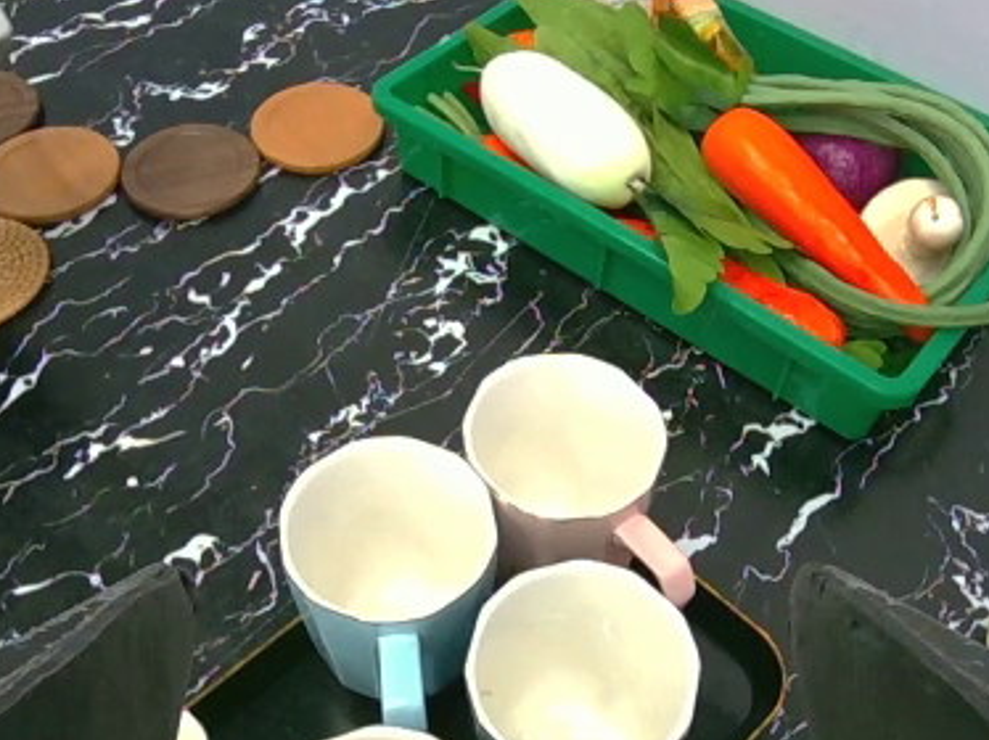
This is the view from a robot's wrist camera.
**Question:** Determine whether the black tray at (276, 704) is down or up from the pink cup at (564, 437) in the image.
**Answer:** Down.

**Question:** Which way along the image's horizontal axis does the light blue cup at (387, 524) need to go to meet the pink cup at (564, 437)? Reply with left or right.
**Answer:** Right.

**Question:** The black tray at (276, 704) stays where it is. Does the light blue cup at (387, 524) need to move up or down in the image to get there?
**Answer:** Down.

**Question:** Assume the gripper stays where it is. Does the black tray at (276, 704) need to move right to align with it? Return a boolean.
**Answer:** True

